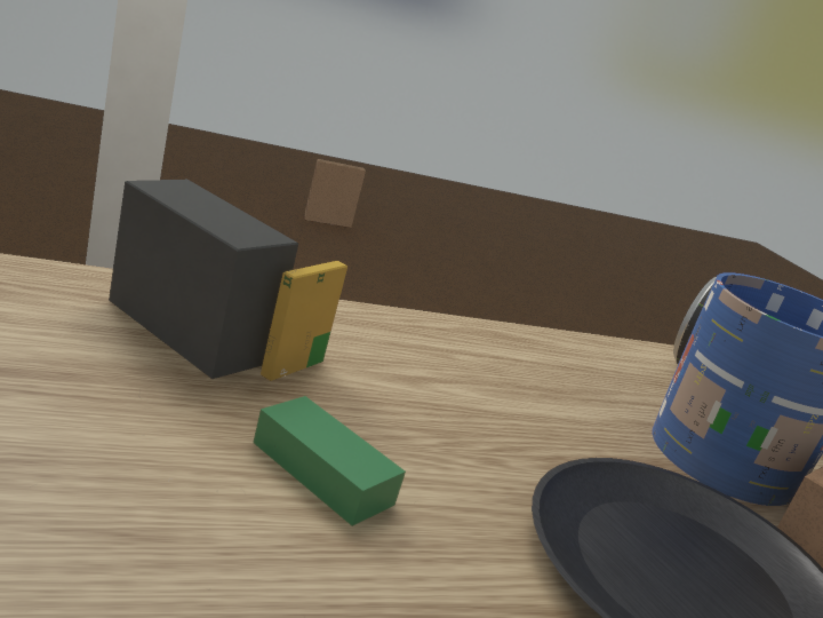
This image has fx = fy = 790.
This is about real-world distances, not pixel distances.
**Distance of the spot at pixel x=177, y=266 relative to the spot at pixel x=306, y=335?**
7.4 cm.

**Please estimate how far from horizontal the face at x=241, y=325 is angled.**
90°.

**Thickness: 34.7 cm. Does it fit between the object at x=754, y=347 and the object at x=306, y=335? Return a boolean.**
False

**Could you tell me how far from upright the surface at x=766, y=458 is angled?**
2°.

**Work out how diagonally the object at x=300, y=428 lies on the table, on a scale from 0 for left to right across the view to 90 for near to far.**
41°.

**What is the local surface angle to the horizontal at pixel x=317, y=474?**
90°.

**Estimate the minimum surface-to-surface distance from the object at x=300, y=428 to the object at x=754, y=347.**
18.5 cm.

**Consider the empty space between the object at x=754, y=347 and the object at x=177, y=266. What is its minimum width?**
22.4 cm.

